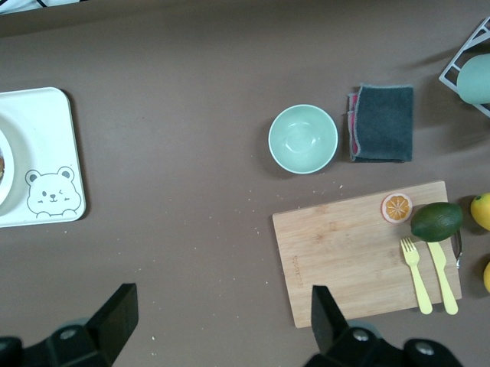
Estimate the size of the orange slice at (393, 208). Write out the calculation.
Physical span ≈ 5.7 cm
Edges: (381, 208), (412, 208)
Apparent span = 412 − 381 = 31 px
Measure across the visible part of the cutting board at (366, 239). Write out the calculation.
Physical span ≈ 23.5 cm
Edges: (358, 197), (380, 312)
Apparent span = √((380 − 358)² + (312 − 197)²) = 117 px
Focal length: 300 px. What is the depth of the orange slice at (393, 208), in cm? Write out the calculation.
Distance = focal length × physical span ÷ apparent span = 300 × 5.7 ÷ 31 = 55.2 cm
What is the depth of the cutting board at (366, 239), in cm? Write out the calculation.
Distance = focal length × physical span ÷ apparent span = 300 × 23.5 ÷ 117 = 60.3 cm
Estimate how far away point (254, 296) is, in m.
0.605
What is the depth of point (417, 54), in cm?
54.1
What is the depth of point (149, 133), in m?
0.581
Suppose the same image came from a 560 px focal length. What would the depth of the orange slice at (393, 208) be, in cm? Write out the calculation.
Distance = focal length × physical span ÷ apparent span = 560 × 5.7 ÷ 31 = 103.0 cm
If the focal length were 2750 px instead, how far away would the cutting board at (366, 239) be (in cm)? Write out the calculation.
Distance = focal length × physical span ÷ apparent span = 2750 × 23.5 ÷ 117 = 552.4 cm
